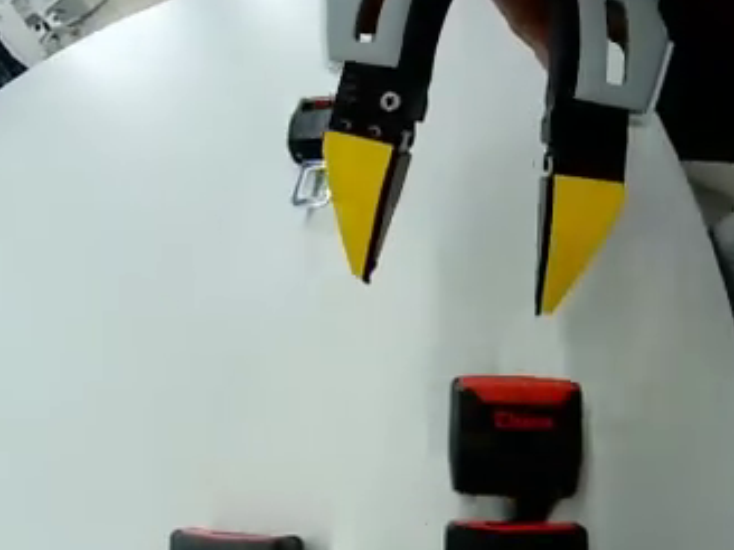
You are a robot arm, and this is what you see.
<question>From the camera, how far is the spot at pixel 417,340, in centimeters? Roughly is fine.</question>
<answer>About 21 cm</answer>
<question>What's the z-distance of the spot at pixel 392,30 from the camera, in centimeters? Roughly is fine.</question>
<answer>About 13 cm</answer>
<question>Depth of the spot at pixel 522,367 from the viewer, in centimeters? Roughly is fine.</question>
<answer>About 19 cm</answer>
